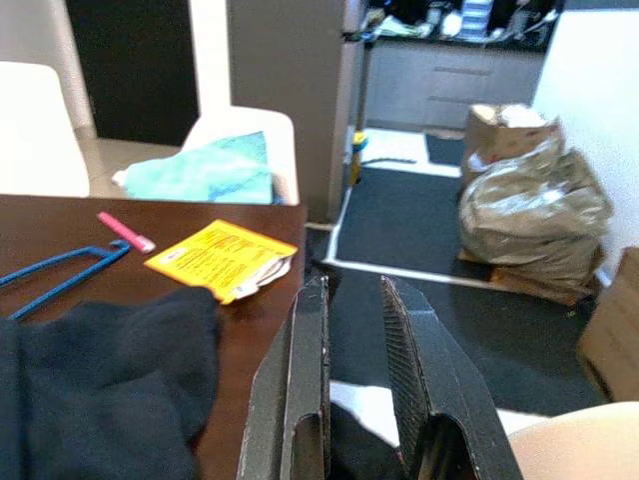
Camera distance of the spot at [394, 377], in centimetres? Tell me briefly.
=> From the viewpoint of this photo, the spot at [394, 377] is 8.8cm away.
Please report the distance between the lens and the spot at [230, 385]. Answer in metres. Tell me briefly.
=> The range from the camera to the spot at [230, 385] is 0.325m.
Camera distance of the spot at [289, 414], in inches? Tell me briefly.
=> The camera is separated from the spot at [289, 414] by 2.6in.
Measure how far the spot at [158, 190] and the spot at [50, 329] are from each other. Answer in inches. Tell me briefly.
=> Measured point to point, the spot at [158, 190] and the spot at [50, 329] are 20.6in apart.
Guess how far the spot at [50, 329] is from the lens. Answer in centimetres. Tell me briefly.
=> The spot at [50, 329] has a depth from the camera of 29.3cm.
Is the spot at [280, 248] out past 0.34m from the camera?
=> yes
